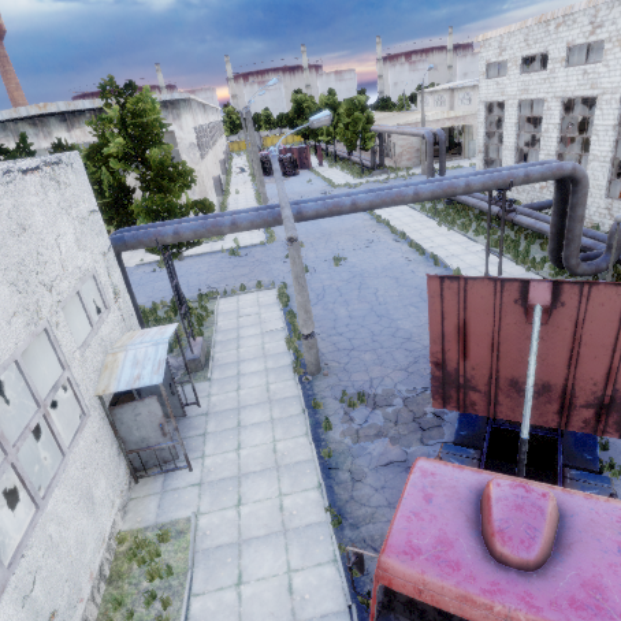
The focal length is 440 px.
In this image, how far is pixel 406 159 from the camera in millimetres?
54367

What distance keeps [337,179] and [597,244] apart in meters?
37.4

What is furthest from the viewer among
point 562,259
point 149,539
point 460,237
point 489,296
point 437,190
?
point 460,237

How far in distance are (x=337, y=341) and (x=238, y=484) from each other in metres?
7.46

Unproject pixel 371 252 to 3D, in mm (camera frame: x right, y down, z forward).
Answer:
(3718, -3482, 26521)

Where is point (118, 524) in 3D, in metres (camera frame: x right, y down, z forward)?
(-4.48, 5.02, 10.19)

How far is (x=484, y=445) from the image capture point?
8.79 metres

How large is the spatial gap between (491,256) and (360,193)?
10.9 m

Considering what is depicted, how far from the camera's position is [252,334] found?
1867 centimetres

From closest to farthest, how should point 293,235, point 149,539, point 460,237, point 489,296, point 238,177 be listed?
point 489,296, point 149,539, point 293,235, point 460,237, point 238,177

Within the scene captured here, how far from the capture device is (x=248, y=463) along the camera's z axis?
1170 centimetres

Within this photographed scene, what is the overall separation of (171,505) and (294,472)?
3.12 meters

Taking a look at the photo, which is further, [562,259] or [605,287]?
[562,259]

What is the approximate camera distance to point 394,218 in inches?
1306

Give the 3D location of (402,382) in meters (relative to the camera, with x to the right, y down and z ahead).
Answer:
(3.01, 2.34, 14.03)

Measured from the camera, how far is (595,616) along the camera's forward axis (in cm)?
395

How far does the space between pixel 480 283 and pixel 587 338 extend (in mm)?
1620

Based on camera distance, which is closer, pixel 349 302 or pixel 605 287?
pixel 605 287

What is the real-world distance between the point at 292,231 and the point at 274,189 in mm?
40867

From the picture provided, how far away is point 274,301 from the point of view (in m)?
21.6

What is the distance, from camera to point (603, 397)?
6292mm

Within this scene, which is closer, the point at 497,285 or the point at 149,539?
the point at 497,285

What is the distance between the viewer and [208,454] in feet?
40.1
